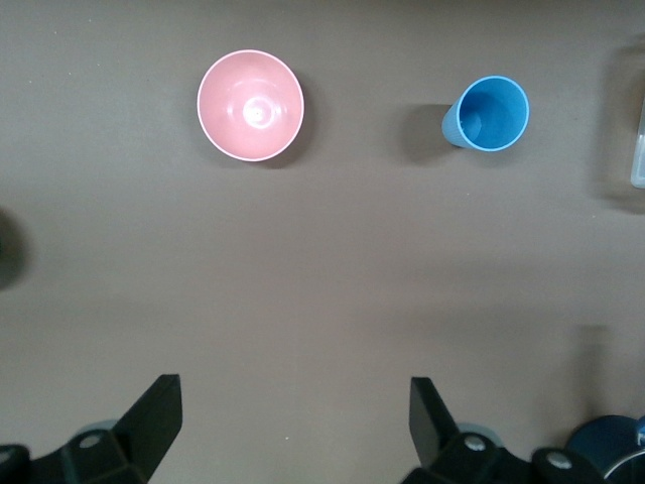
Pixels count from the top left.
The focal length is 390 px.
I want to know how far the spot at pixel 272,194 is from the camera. 56.0 cm
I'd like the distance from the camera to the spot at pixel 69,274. 58.3 cm
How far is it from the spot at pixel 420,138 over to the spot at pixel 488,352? 33.9 cm
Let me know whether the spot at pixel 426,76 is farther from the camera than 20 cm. yes
